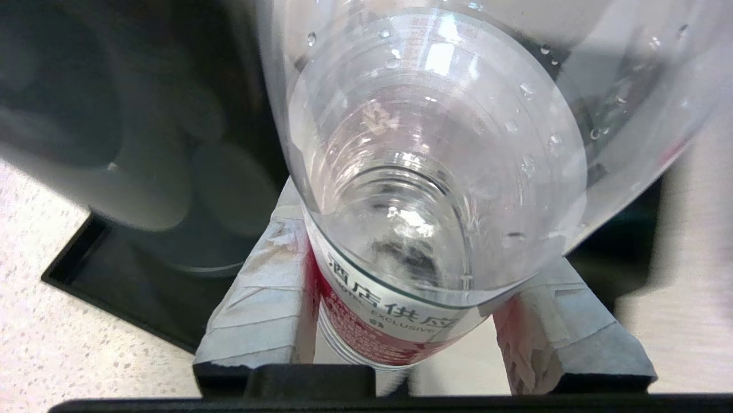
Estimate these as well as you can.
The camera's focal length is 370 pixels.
The picture puts the spot at (692, 172) at a depth of 25.7 cm.
The distance between the camera and the spot at (182, 73) comes out to 12.0 cm.
Judging by eye, the spot at (649, 327) is 21.4 cm from the camera.
The range from the camera to the spot at (83, 81) is 11.0 cm.
A string stretched from the spot at (166, 148) to the spot at (182, 73) would measure 3.5 cm.
